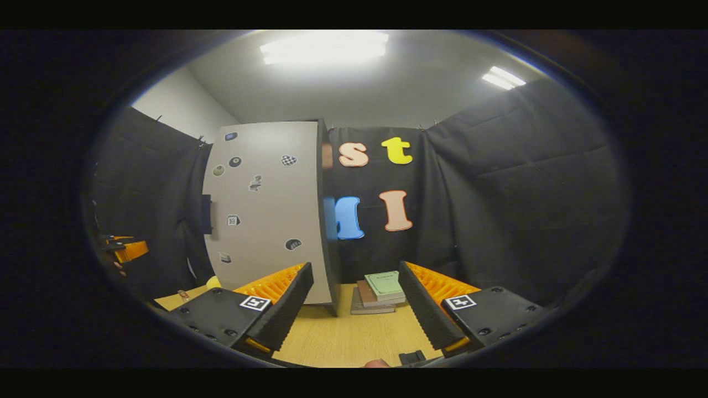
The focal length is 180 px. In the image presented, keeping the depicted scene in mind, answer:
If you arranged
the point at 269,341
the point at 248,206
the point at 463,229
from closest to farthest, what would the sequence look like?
the point at 269,341
the point at 248,206
the point at 463,229

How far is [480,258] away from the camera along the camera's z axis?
2.321 ft

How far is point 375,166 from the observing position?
103.3 centimetres

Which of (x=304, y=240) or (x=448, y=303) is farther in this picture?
(x=304, y=240)

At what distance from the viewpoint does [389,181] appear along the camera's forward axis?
1019 mm

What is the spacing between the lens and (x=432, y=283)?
10.7cm

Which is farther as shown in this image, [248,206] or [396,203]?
[396,203]

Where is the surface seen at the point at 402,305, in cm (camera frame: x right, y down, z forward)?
(18.2, 33.7, 51.5)

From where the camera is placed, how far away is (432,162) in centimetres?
97.9

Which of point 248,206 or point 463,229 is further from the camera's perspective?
point 463,229

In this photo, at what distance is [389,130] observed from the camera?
42.09 inches

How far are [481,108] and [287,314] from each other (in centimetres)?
113.4

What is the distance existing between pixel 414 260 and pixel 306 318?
705 millimetres

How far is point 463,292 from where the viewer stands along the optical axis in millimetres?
87

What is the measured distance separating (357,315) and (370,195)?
2.352 ft

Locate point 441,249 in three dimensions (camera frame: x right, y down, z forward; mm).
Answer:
(522, 209, 905)

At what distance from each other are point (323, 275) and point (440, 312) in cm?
44.3

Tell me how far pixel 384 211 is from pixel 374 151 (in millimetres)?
432

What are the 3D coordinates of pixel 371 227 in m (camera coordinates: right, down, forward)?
(0.132, 0.068, 0.995)

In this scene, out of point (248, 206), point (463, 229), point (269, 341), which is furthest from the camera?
point (463, 229)

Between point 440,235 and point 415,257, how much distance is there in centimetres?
19.9

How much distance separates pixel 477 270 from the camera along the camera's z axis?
2.348 feet

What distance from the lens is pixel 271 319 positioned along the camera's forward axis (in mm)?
71
